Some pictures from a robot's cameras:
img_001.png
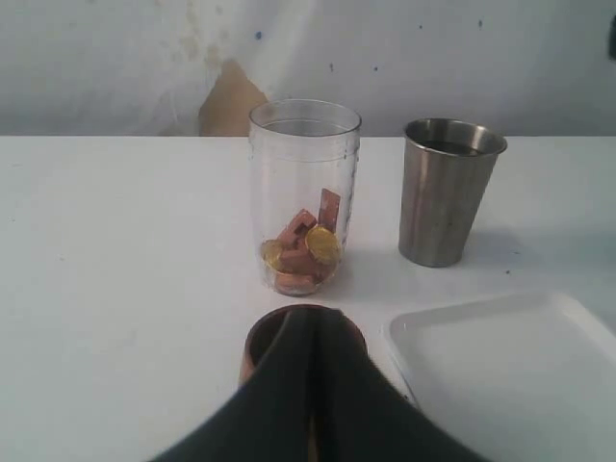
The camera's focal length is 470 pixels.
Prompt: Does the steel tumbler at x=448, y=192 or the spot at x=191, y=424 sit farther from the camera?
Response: The steel tumbler at x=448, y=192.

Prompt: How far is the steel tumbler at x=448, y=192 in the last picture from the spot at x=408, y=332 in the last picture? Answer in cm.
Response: 12.5 cm.

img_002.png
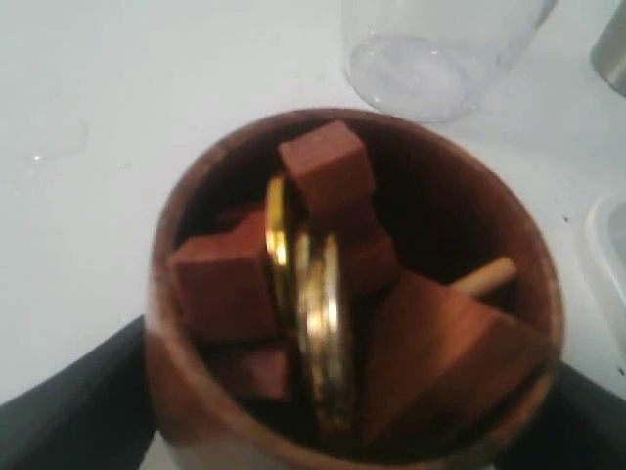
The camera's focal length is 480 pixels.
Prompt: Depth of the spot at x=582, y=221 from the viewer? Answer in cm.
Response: 19.0 cm.

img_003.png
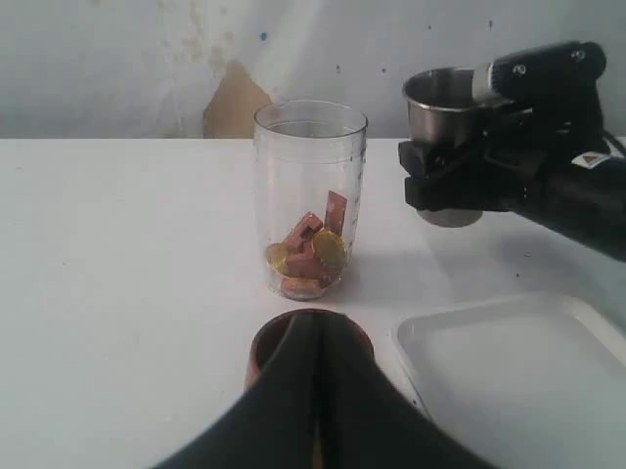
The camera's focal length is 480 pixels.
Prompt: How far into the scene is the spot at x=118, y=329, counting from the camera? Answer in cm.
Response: 37.3 cm.

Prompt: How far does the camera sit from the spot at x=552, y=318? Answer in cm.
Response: 39.8 cm.

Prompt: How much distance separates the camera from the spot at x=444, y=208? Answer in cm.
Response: 37.2 cm.

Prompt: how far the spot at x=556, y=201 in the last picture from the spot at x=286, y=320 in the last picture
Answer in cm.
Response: 18.4 cm.

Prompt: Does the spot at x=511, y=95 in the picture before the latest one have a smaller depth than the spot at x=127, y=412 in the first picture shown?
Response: Yep.

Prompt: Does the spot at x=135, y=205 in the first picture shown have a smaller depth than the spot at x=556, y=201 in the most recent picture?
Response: Nope.

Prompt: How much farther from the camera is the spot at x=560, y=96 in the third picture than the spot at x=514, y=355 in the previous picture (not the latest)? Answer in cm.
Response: 23.0 cm.

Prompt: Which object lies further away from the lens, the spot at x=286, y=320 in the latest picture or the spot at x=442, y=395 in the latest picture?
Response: The spot at x=442, y=395 in the latest picture.

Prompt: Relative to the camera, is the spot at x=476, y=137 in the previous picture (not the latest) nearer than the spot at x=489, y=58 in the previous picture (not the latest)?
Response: Nope.

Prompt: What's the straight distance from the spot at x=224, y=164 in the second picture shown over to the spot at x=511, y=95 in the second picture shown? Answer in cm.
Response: 20.7 cm.

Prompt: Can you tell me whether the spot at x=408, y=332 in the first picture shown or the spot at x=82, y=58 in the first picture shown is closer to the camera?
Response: The spot at x=408, y=332 in the first picture shown.

